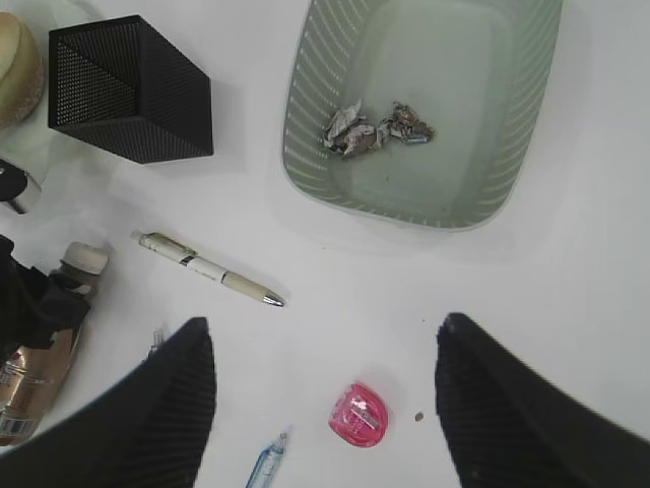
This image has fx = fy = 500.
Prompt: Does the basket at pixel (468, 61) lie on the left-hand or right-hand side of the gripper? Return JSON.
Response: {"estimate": "right"}

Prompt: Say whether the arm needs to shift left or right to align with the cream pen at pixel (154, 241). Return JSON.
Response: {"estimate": "left"}

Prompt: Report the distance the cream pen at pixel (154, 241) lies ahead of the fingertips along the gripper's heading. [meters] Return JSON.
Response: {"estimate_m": 0.287}

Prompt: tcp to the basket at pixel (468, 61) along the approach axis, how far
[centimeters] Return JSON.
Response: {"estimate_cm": 31.0}

